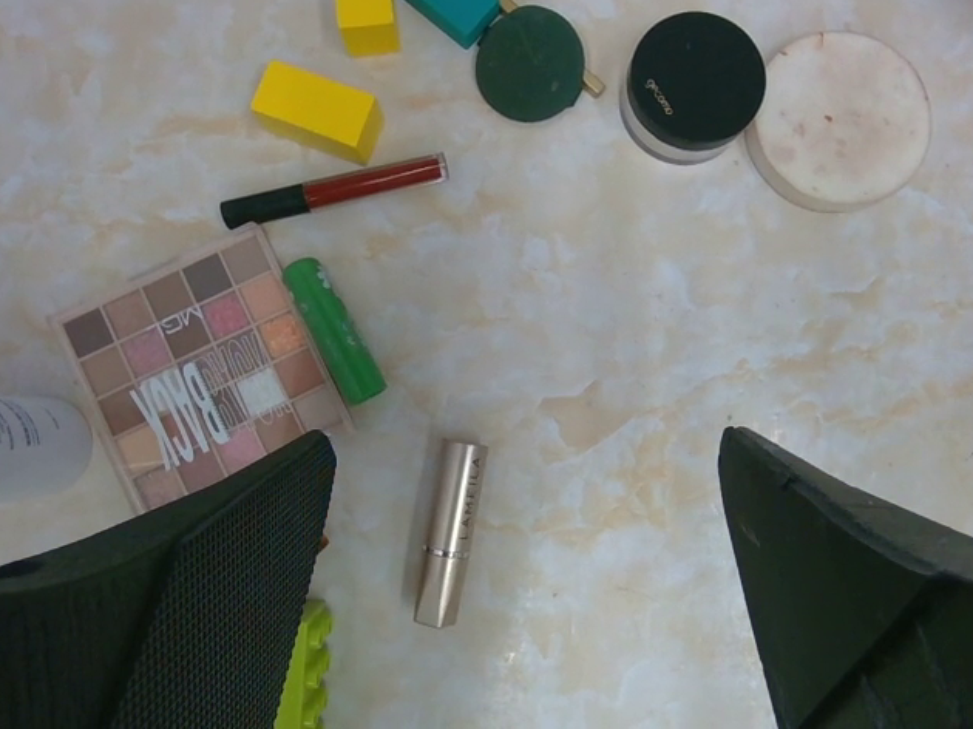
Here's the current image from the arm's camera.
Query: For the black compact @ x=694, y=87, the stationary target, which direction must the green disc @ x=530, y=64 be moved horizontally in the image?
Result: Right.
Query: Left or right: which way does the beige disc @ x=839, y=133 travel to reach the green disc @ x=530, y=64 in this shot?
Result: Left.
